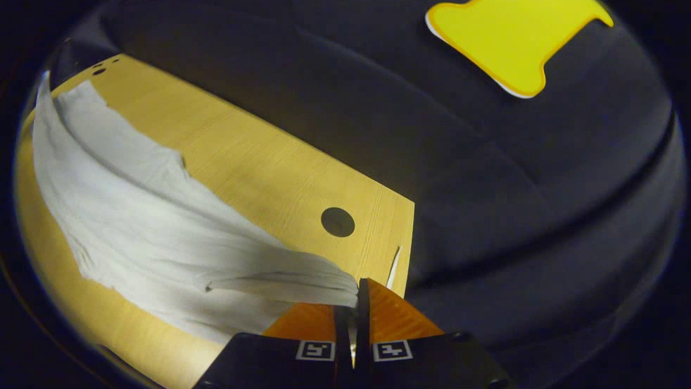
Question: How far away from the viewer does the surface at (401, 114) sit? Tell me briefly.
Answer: The depth of the surface at (401, 114) is 0.302 m.

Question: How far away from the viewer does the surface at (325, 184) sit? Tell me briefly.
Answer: The depth of the surface at (325, 184) is 0.405 m.

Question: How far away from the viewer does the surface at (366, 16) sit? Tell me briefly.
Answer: The depth of the surface at (366, 16) is 0.186 m.

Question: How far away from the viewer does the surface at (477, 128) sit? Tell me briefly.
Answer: The depth of the surface at (477, 128) is 0.266 m.

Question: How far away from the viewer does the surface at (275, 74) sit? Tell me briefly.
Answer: The depth of the surface at (275, 74) is 0.306 m.

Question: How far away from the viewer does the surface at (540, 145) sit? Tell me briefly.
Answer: The depth of the surface at (540, 145) is 0.230 m.

